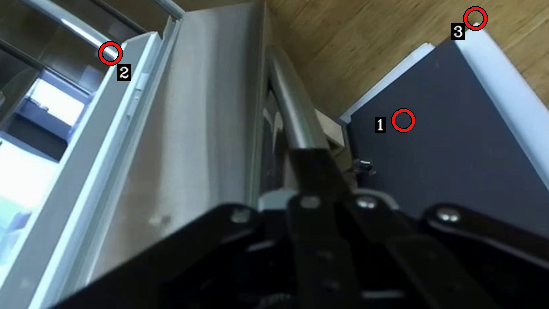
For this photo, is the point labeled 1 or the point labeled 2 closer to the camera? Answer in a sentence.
Of the point labeled 1 and the point labeled 2, nearest the camera position is the point labeled 2.
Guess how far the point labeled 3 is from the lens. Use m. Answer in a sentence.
The point labeled 3 appears at a camera distance of 1.40 m.
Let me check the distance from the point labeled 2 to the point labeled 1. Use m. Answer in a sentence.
A straight line from the point labeled 2 to the point labeled 1 would be 0.85 m long.
